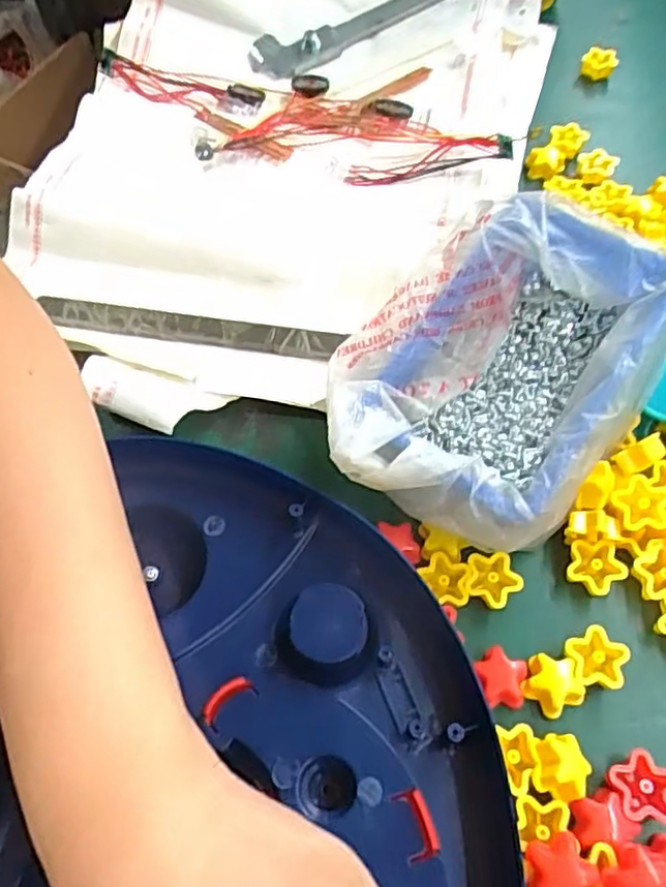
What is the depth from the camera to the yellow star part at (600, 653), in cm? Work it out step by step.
Edges: (562, 653), (630, 653)
True size across the line of sight ≈ 3.1 cm
Size in pixels = 630 - 562 = 68 px
Focal length ≈ 660 px
Distance = focal length · true size / size in pixels = 660 · 3.1 / 68 = 30.1 cm
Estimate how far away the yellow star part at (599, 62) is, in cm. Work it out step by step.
Edges: (579, 64), (618, 64)
True size across the line of sight ≈ 3.3 cm
Size in pixels = 618 - 579 = 39 px
Distance = focal length · true size / size in pixels = 660 · 3.3 / 39 = 55.8 cm
